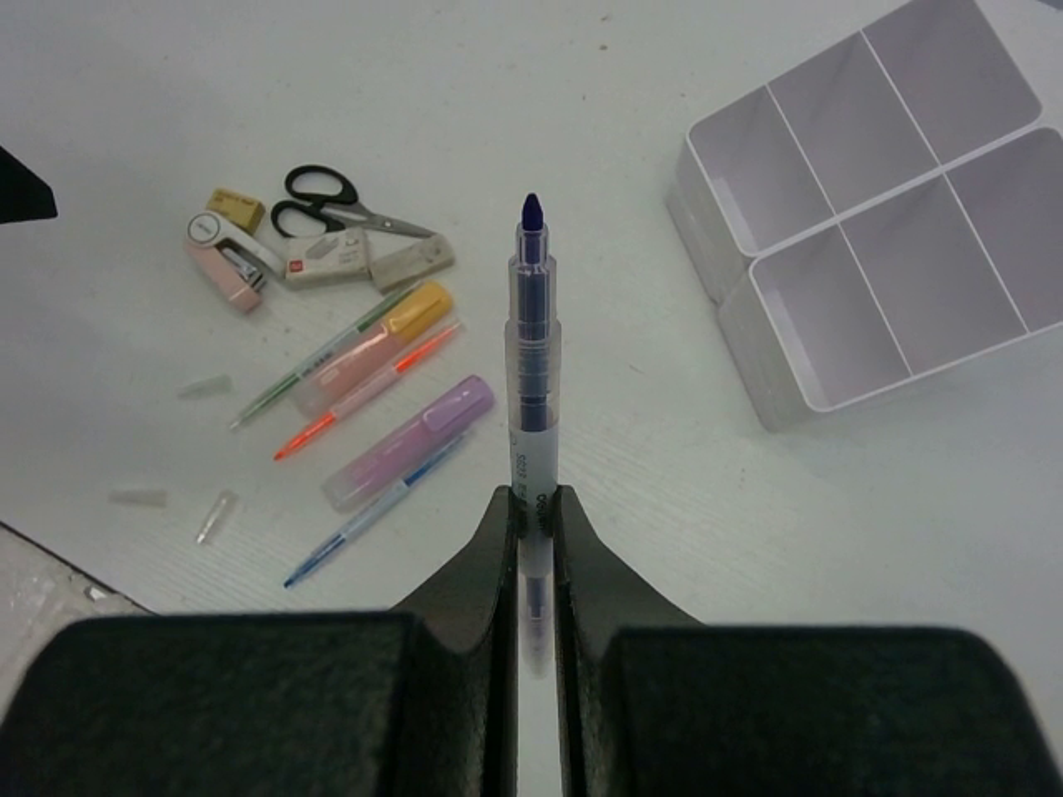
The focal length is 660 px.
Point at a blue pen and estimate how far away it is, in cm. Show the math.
Location: (356, 527)
Edge pixels: (284, 586), (464, 436)
Span in the image = sqrt((464 - 284)^2 + (586 - 436)^2) = 234 px
True span: about 13.9 cm
Depth = focal length * true span / span in the image = 660 * 13.9 / 234 = 39.2 cm
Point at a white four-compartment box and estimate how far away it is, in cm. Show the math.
Location: (866, 208)
Edge pixels: (814, 57), (949, 366)
Span in the image = sqrt((949 - 814)^2 + (366 - 57)^2) = 337 px
True span: about 19.2 cm
Depth = focal length * true span / span in the image = 660 * 19.2 / 337 = 37.6 cm
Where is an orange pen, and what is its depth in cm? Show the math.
Location: (389, 374)
Edge pixels: (275, 459), (460, 322)
Span in the image = sqrt((460 - 275)^2 + (459 - 322)^2) = 230 px
True span: about 14.5 cm
Depth = focal length * true span / span in the image = 660 * 14.5 / 230 = 41.6 cm
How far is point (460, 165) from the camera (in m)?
0.461
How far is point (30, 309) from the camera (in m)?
0.428
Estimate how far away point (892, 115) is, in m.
0.354
